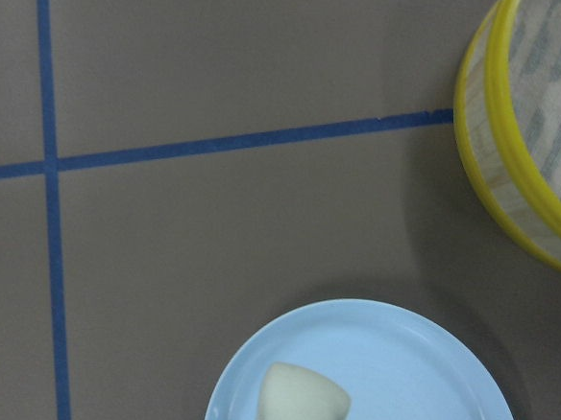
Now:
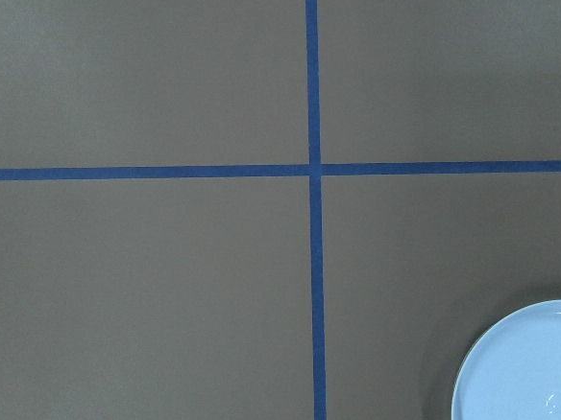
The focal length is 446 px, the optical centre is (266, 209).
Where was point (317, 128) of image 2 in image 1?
[52, 119]
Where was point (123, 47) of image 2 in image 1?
out of view
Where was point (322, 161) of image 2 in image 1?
[56, 156]
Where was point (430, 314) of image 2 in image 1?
[190, 328]
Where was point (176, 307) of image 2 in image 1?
out of view
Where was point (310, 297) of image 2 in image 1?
[50, 319]
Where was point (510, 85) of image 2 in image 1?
[272, 39]
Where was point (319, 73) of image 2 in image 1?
[52, 56]
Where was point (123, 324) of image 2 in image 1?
out of view
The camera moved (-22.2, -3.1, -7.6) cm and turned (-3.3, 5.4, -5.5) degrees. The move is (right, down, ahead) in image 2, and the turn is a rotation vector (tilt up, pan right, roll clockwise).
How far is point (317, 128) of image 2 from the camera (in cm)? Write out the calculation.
In image 1: (52, 119)
Lens distortion: small
Without the rotation = (52, 119) rotated by (3.3, -5.4, 5.5) degrees = (6, 63)
Shift in x = 6 − 317 = -311 px
Pixels from centre = 6 − 266 = -260 px
Depth = (focal length × move right − pixels from centre × move ahead) / shift = (446 × (-22.2) − (-260) × (-7.6)) / (-311) = (-9901.2 − 1976) / (-311) = -11877.2 / (-311) = 38.2 cm
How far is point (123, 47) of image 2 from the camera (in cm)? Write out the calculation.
In image 1: out of view, so can't triangulate
Estimated depth ≈ 38.6 cm
